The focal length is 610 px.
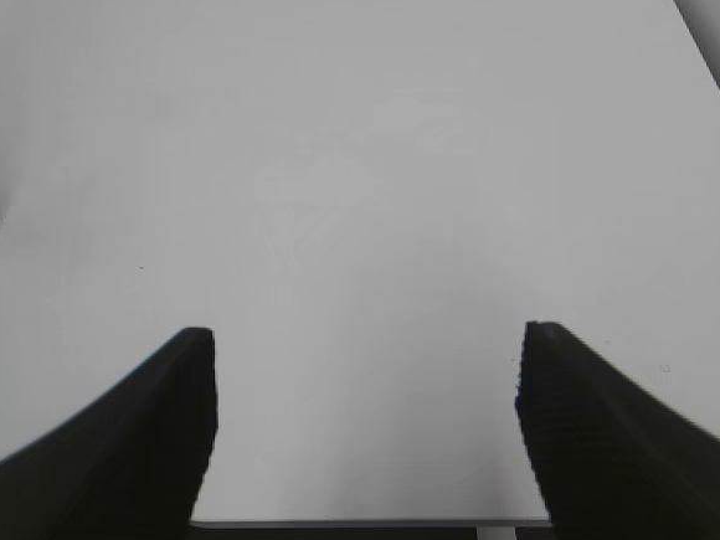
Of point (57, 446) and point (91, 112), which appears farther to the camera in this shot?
point (91, 112)

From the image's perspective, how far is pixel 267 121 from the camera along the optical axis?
1.620 feet

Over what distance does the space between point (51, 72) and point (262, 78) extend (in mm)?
181

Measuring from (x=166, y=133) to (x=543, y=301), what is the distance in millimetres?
315

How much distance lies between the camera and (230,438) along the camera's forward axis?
1.157 feet

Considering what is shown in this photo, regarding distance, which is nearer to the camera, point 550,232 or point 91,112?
point 550,232

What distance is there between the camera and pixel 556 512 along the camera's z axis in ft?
0.34

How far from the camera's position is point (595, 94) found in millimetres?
507

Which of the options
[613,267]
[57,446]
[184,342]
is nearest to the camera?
[57,446]

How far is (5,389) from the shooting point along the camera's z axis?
0.37 metres

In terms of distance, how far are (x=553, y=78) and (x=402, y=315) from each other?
0.886ft

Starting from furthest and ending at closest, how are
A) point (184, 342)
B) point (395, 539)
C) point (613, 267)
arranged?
point (613, 267)
point (395, 539)
point (184, 342)

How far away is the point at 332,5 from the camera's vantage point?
579 millimetres

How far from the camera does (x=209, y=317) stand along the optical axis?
15.55 inches

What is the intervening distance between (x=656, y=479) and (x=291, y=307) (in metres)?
0.34

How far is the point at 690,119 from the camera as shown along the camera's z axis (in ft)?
1.60

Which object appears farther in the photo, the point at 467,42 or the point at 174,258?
the point at 467,42

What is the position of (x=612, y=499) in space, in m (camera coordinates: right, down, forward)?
(0.034, 0.031, 0.082)

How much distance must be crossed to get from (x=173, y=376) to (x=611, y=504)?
0.219ft

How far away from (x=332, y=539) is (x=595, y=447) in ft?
0.90

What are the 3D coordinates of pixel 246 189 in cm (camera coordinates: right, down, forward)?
(-8.5, -6.0, 45.4)

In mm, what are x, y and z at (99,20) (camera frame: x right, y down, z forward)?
(-241, -232, 568)

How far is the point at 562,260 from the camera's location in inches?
16.34
